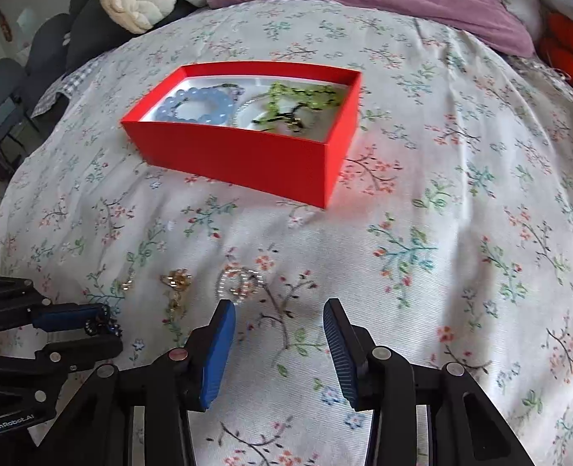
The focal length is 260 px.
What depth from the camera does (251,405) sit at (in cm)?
10.6

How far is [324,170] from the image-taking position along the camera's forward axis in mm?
134

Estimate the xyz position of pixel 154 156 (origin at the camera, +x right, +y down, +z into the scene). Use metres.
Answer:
(-0.116, -0.069, 0.196)

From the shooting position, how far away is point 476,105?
19.8cm

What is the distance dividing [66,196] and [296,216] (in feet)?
0.86

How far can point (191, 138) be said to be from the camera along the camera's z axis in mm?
156

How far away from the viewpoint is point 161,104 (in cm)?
19.4

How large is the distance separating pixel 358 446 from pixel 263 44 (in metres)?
0.42

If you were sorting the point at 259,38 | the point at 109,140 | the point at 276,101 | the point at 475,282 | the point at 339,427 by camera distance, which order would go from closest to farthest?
the point at 339,427
the point at 475,282
the point at 276,101
the point at 109,140
the point at 259,38

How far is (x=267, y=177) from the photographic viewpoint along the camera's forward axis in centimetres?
16.1

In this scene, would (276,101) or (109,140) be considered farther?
(109,140)

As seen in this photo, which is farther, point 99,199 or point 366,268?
point 99,199

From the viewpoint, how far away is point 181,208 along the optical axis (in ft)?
0.58

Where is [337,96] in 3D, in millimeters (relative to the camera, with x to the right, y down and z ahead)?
(37, -99, 164)

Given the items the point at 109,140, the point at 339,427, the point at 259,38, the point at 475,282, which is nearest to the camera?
the point at 339,427

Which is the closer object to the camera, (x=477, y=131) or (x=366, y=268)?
(x=366, y=268)

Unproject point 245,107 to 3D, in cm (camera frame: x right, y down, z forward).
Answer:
(-3.1, -9.8, 17.9)

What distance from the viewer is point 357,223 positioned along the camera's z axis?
154mm

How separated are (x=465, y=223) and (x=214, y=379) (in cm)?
17.7

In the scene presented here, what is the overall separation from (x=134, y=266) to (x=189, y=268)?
0.05 metres

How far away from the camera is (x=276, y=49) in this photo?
0.905 ft

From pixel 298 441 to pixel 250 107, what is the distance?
21.9cm

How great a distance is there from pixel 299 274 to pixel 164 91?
21.0 centimetres
